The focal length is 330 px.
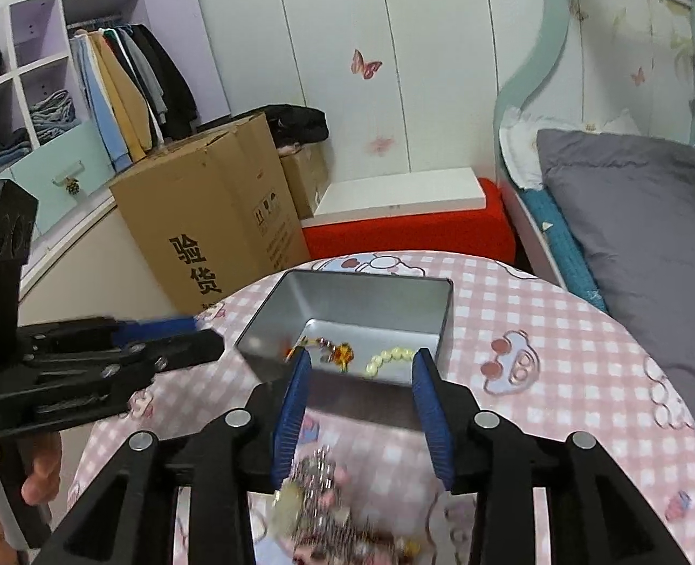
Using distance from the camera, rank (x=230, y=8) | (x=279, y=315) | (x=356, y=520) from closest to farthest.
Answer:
(x=356, y=520) → (x=279, y=315) → (x=230, y=8)

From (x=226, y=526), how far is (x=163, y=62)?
1.49 meters

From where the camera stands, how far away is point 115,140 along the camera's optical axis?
837 mm

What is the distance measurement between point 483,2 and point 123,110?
1.34 metres

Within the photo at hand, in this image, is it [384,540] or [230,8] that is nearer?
[384,540]

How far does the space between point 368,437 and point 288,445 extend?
160 millimetres

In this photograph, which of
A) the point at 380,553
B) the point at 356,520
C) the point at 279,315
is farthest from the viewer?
the point at 279,315

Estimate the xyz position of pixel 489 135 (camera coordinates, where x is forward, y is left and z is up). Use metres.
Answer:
(1.192, -0.585, 0.607)

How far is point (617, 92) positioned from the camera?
34.72 inches

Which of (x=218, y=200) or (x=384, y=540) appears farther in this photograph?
(x=218, y=200)

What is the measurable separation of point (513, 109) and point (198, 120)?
1309 millimetres

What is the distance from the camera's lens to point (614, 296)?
519 millimetres

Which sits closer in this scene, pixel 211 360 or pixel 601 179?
pixel 211 360

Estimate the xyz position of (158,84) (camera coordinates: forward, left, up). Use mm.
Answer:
(969, 744, 756)

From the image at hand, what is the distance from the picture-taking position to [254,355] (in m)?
0.22

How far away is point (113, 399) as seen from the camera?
0.313ft

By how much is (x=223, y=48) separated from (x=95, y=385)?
1.49 meters

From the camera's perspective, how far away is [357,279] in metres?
0.27

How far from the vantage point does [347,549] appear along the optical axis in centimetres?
15.7

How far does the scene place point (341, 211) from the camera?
47.38 inches

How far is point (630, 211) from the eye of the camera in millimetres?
638

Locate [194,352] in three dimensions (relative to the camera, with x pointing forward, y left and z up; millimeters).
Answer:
(144, 73, -33)

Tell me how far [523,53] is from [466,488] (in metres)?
1.42
